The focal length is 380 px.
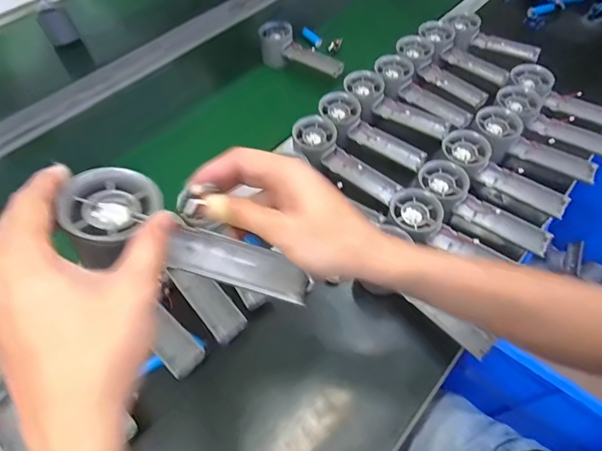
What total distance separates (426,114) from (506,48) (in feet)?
0.695

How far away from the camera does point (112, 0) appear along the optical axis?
101.2cm

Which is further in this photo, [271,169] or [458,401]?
[458,401]

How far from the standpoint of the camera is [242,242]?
0.269 m

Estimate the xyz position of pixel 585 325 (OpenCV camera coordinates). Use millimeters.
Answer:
(208, 73, 278)

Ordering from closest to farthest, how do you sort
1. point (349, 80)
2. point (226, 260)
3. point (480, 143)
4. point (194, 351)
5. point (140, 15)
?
1. point (226, 260)
2. point (194, 351)
3. point (480, 143)
4. point (349, 80)
5. point (140, 15)

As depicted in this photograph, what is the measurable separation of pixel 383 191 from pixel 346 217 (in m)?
0.250

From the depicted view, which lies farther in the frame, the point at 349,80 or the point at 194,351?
the point at 349,80

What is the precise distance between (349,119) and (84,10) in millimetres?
886

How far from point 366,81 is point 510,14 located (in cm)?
41.7

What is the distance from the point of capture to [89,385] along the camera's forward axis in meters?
0.164

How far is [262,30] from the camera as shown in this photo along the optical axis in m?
0.637

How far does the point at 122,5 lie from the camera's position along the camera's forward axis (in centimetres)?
103.3

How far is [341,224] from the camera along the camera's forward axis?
24.3cm

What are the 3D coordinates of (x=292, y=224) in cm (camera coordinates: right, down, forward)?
(-0.6, -0.1, 24.1)

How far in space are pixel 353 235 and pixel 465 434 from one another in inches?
14.87

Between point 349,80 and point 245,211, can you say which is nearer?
point 245,211

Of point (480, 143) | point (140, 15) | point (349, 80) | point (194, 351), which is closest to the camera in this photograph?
point (194, 351)

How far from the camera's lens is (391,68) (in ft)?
1.850

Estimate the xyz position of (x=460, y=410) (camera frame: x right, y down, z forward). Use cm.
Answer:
(20.8, 24.1, 49.5)

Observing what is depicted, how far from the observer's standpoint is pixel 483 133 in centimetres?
47.1

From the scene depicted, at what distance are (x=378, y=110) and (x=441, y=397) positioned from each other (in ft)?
1.306

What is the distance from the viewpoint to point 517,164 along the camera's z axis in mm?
499
